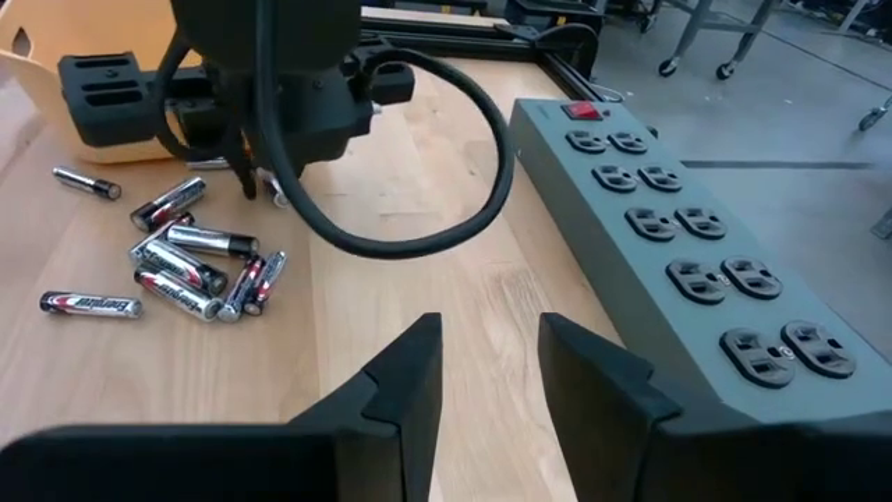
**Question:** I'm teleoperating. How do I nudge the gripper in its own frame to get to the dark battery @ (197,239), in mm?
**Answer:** 157 millimetres left, then 28 millimetres down, then 151 millimetres forward

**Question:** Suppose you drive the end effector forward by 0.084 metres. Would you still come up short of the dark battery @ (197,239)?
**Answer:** Yes

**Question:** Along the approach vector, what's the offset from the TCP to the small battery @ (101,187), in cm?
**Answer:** 18.3 centimetres

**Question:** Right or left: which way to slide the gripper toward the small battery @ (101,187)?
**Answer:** Left

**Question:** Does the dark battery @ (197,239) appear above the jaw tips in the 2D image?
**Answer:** Yes

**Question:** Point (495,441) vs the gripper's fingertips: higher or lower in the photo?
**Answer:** Lower

